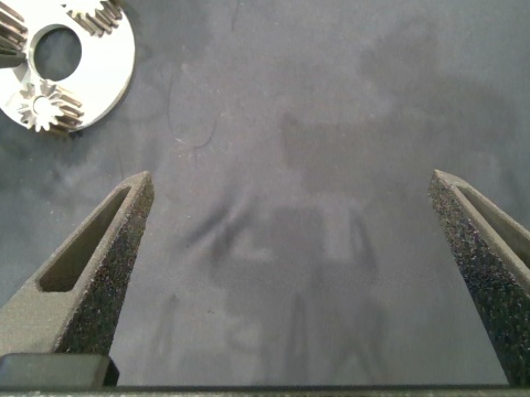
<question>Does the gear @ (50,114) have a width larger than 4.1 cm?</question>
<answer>yes</answer>
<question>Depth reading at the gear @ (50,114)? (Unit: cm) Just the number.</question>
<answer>30.1</answer>
